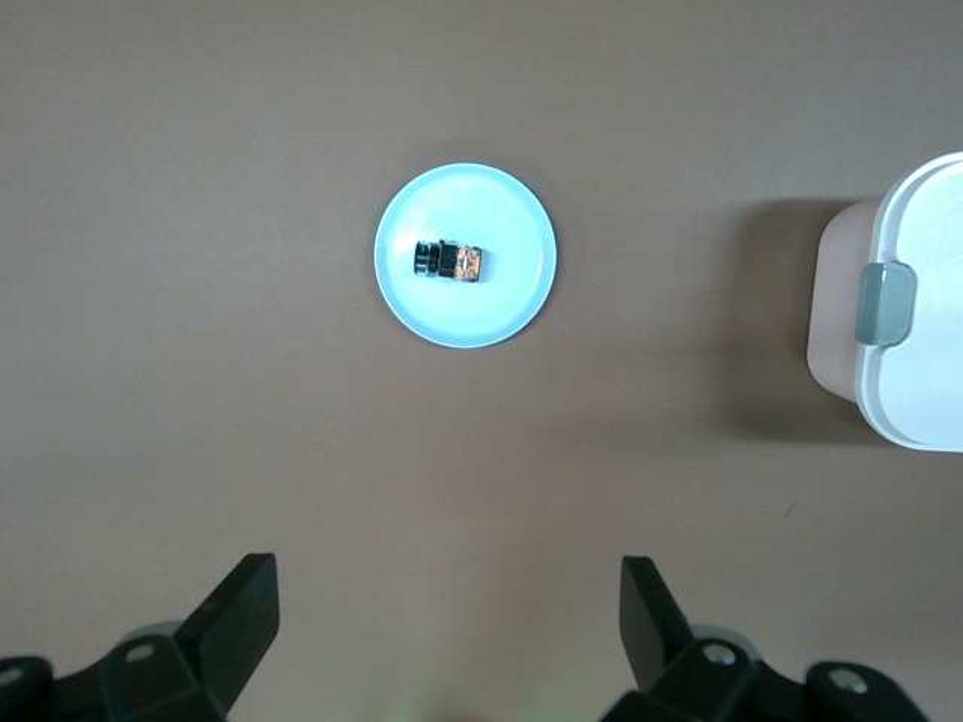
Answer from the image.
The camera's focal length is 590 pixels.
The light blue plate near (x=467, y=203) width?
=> 18.5 cm.
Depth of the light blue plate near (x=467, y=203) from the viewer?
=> 59.7 cm.
